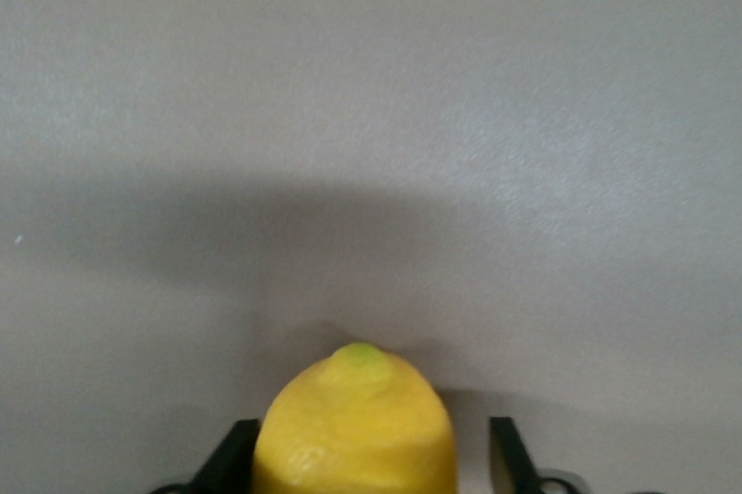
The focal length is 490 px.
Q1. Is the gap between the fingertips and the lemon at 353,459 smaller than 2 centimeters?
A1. No

